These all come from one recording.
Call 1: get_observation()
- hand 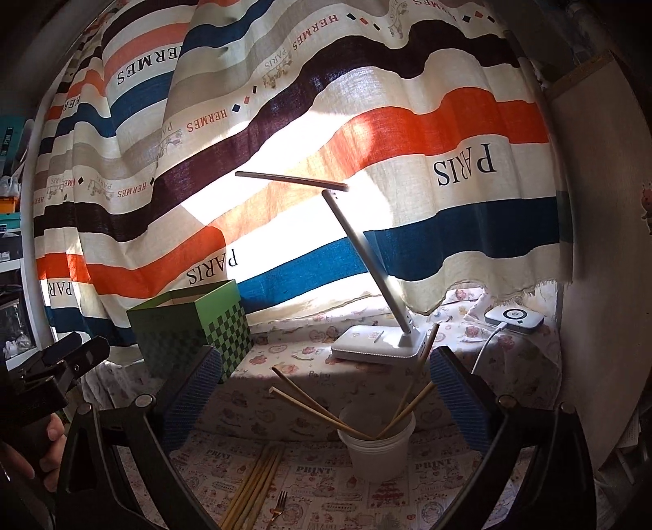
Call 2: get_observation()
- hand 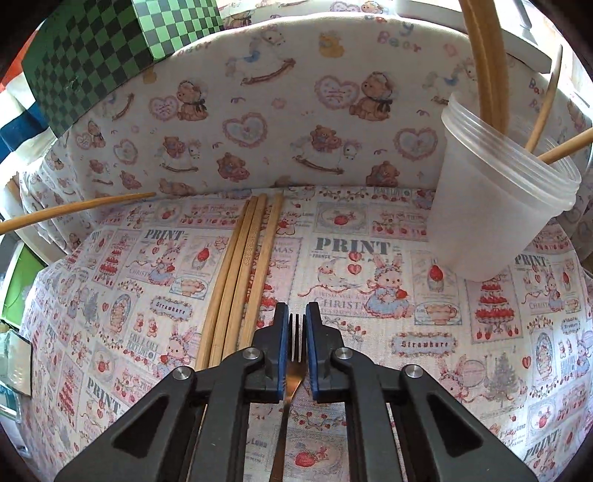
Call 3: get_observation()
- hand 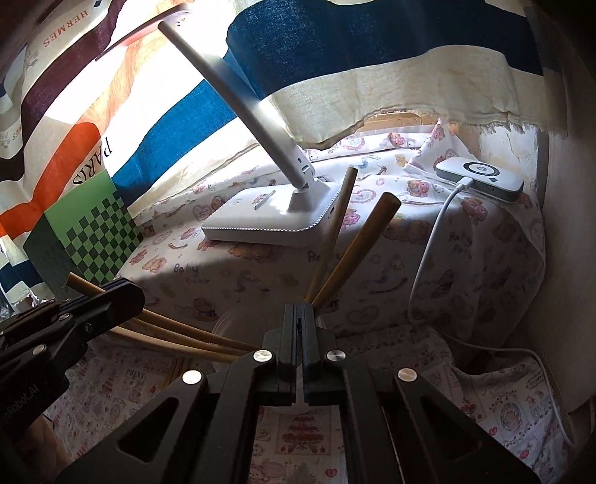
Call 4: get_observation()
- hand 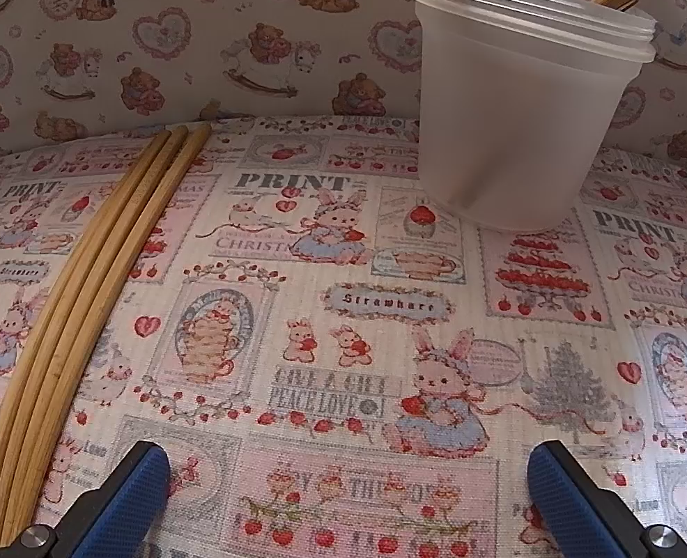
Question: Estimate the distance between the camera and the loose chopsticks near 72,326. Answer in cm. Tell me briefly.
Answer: About 13.8 cm from the camera.

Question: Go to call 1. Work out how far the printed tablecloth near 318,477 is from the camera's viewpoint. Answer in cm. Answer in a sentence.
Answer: The printed tablecloth near 318,477 sits about 27.6 cm away.

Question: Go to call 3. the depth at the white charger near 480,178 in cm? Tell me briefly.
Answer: Roughly 15.5 cm.

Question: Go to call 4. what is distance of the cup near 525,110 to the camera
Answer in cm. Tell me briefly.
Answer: Maybe 13.0 cm.

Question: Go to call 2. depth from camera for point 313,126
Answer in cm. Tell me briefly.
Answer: Estimated at 14.8 cm.

